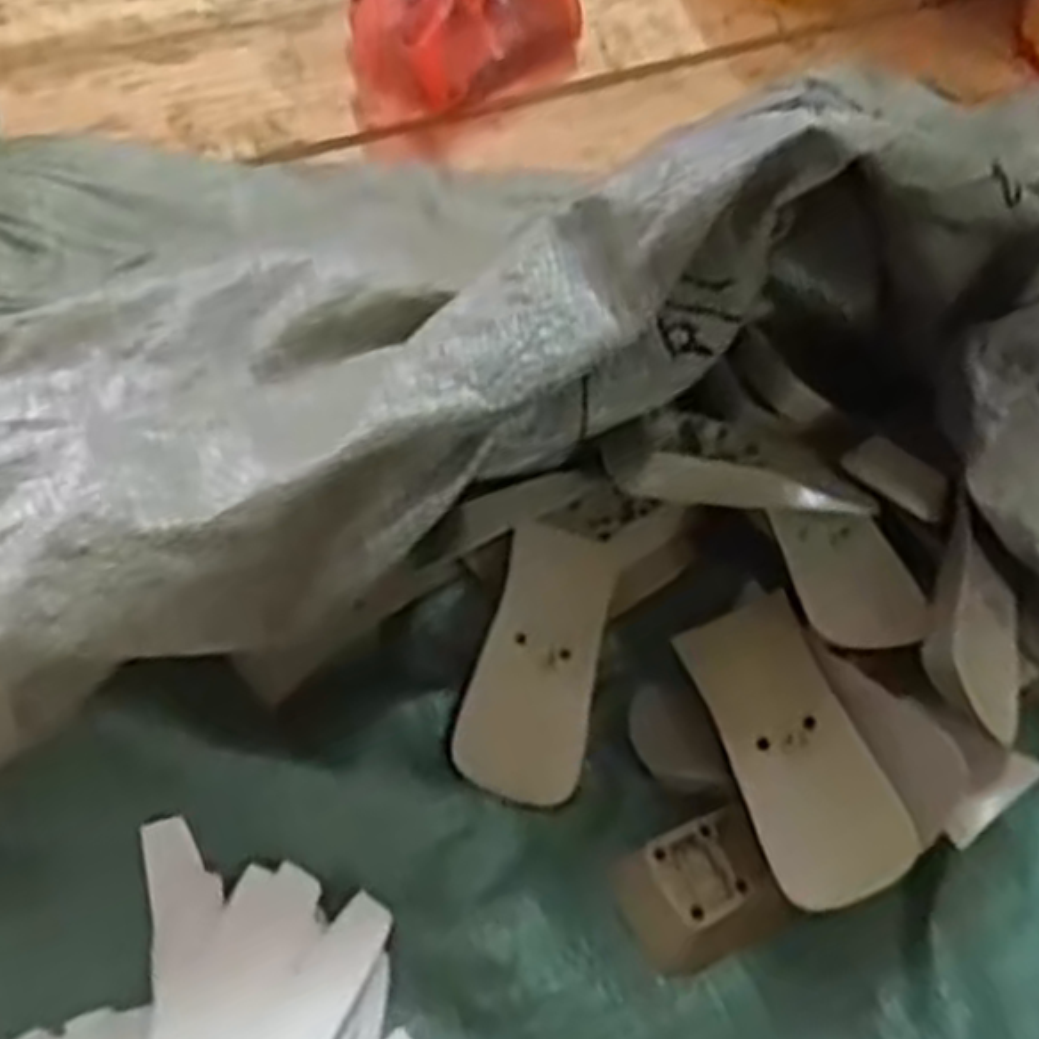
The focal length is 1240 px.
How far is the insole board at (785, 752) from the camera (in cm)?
43.4
